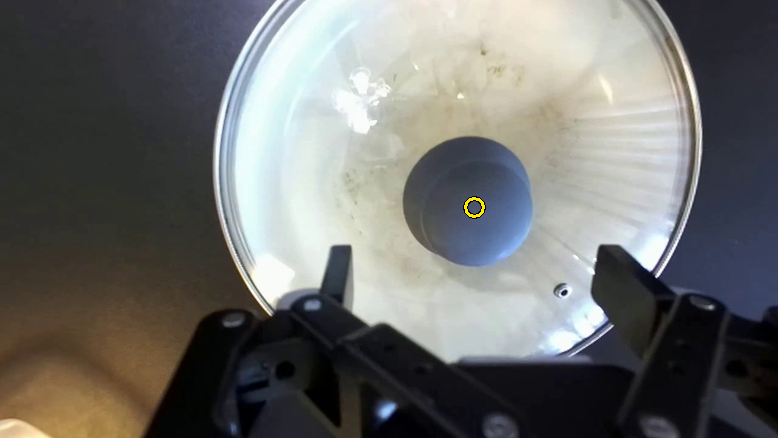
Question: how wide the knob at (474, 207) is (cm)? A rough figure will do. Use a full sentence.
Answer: Edge to edge, the knob at (474, 207) spans 6 centimeters.

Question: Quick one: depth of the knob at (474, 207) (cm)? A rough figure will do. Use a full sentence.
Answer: The estimated depth of the knob at (474, 207) from the camera is 20 centimeters.

